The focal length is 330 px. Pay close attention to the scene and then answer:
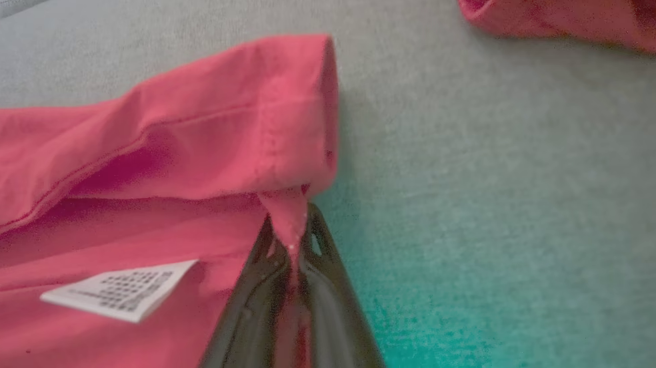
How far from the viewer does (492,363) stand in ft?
0.313

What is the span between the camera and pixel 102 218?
12.2 centimetres

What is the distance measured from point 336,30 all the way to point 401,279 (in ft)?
0.406

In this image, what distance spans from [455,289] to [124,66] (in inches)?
7.80

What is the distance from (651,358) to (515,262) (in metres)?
0.040

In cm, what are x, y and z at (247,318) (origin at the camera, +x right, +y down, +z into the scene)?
(-1.6, 2.7, 6.4)

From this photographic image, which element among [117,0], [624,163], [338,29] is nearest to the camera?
[624,163]

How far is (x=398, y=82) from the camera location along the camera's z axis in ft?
0.472

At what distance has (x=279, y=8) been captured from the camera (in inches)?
7.23

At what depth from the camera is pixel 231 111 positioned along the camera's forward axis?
0.108m

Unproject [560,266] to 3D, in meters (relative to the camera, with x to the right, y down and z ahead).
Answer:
(0.069, 0.025, 0.105)

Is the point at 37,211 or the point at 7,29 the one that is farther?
the point at 7,29

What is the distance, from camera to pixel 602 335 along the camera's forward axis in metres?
0.096

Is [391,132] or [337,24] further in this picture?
[337,24]

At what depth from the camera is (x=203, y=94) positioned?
11.1 cm

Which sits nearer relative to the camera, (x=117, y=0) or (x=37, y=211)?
(x=37, y=211)

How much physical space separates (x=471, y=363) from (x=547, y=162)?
0.072 m

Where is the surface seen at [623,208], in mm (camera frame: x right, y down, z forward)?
(93, 8, 111)

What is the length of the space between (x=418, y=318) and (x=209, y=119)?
0.092m

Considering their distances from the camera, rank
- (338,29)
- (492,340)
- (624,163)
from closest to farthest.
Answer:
(492,340) → (624,163) → (338,29)

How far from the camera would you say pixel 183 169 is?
0.114m

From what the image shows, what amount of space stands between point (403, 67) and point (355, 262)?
0.292ft

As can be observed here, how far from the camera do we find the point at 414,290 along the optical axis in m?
0.105
